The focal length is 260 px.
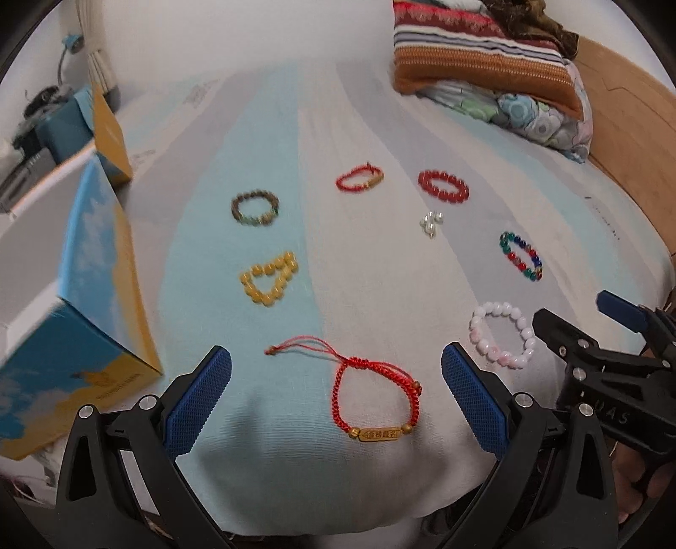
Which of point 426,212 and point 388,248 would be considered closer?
point 388,248

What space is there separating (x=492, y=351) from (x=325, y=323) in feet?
0.476

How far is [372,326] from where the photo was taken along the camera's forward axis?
20.1 cm

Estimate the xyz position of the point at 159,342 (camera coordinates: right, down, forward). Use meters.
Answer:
(-0.153, 0.056, 0.182)

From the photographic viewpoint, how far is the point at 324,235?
0.257m

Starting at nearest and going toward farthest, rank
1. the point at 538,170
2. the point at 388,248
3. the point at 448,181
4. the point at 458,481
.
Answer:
1. the point at 458,481
2. the point at 388,248
3. the point at 448,181
4. the point at 538,170

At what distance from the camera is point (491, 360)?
184 millimetres

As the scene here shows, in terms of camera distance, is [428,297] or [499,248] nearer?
[428,297]

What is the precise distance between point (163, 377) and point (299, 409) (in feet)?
0.376

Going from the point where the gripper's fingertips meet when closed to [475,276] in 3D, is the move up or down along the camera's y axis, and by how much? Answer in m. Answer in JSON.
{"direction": "up", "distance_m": 0.036}

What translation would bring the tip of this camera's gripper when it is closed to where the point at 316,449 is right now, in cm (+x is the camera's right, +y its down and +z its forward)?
(-1.3, 8.0, 1.6)

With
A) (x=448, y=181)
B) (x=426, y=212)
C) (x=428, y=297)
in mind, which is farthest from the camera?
(x=448, y=181)

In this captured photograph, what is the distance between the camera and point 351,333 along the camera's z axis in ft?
0.648

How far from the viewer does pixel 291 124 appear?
0.466m

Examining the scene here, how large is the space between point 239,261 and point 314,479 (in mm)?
195

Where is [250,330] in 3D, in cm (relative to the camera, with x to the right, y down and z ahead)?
(-6.8, 4.2, 19.6)

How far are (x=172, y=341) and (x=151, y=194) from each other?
0.264 m

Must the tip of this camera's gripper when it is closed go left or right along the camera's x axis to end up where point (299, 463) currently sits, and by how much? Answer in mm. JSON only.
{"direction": "left", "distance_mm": 24}

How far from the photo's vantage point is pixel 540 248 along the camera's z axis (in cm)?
27.0

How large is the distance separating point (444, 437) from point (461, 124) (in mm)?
730

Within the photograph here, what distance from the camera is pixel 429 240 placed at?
0.260 metres

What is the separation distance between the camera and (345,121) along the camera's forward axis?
19.11 inches

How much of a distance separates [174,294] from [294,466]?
0.180 meters

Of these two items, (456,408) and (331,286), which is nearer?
(456,408)

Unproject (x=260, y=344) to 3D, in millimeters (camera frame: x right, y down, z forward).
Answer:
(-58, 51, 189)

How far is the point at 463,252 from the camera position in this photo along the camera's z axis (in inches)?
10.01

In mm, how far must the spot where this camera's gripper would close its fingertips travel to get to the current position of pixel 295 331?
74
